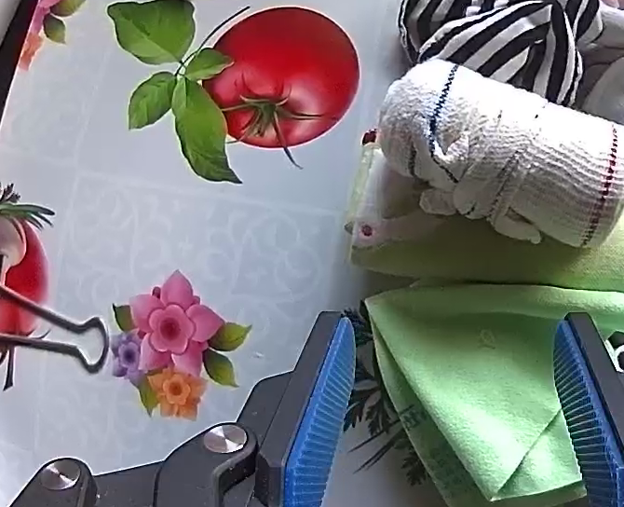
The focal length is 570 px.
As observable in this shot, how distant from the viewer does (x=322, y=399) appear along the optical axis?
0.328ft

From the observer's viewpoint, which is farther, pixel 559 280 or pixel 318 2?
pixel 318 2

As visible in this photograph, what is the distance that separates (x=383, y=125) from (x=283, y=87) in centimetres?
8.7

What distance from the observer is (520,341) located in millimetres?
176

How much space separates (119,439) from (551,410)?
0.17m

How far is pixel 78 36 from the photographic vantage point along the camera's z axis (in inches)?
10.00

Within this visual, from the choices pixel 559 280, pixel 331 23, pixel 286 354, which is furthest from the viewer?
pixel 331 23

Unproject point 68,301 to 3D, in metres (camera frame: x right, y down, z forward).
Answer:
(-0.108, 0.023, 0.236)

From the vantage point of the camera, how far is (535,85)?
0.19m

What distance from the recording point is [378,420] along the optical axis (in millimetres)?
214

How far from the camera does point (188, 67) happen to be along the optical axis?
247mm

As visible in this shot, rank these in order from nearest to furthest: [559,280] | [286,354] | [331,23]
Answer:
1. [559,280]
2. [286,354]
3. [331,23]

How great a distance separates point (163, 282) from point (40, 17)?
0.15 metres

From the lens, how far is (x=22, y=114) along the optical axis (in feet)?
0.82

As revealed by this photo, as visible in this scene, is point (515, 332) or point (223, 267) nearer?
point (515, 332)

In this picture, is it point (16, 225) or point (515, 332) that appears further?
point (16, 225)

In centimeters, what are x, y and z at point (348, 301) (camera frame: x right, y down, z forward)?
(1.4, 1.9, 22.2)

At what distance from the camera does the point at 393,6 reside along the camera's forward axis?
241mm

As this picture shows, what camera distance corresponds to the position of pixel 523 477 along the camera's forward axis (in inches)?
6.43

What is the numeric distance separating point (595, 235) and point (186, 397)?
164 mm

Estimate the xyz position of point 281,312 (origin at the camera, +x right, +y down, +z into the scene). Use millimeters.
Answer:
(-12, 23, 225)

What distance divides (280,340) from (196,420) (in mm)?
49
